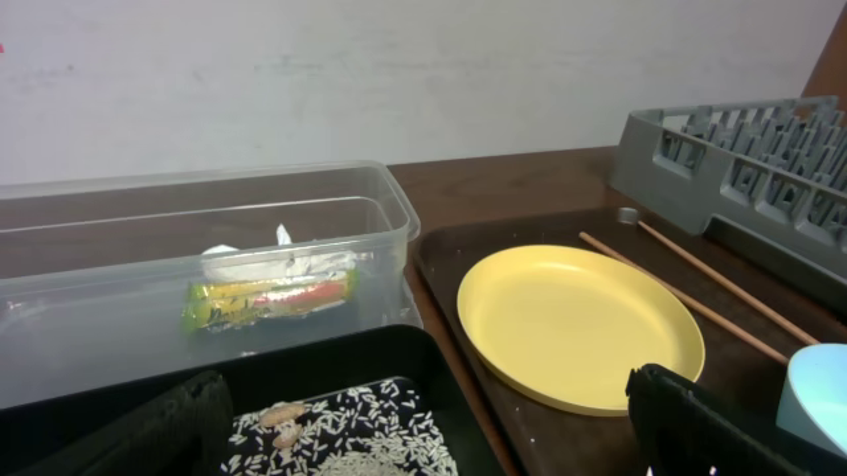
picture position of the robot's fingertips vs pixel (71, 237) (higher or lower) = lower
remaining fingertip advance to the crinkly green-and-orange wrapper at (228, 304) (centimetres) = 14.2
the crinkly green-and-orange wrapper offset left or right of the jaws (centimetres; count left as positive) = 11.9
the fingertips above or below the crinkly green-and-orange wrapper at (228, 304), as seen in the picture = below
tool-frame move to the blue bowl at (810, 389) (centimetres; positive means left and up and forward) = [-24.8, -13.6, 13.4]
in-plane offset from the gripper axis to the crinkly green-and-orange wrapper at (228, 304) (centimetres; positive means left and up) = [11.9, -7.6]
